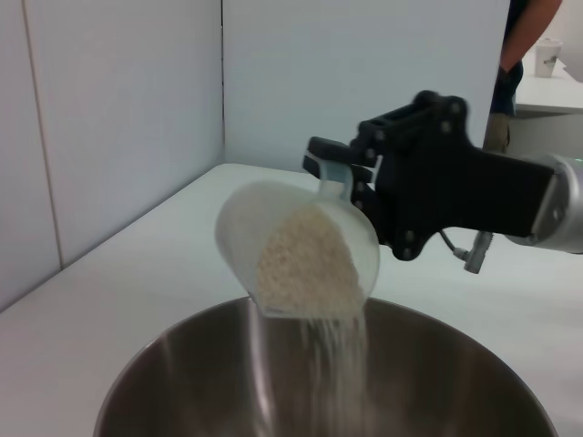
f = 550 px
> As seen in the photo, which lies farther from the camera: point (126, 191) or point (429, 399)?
Looks like point (126, 191).
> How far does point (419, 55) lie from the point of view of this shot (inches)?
Estimated at 29.6 in.
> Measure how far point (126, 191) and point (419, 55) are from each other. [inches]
Somewhere around 16.7 in.
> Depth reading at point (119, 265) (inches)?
It's roughly 22.9 in from the lens.
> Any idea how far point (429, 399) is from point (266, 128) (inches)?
The distance is about 23.4 in.
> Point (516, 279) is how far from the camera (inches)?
22.8 in.
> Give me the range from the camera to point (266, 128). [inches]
Maybe 34.3 in.
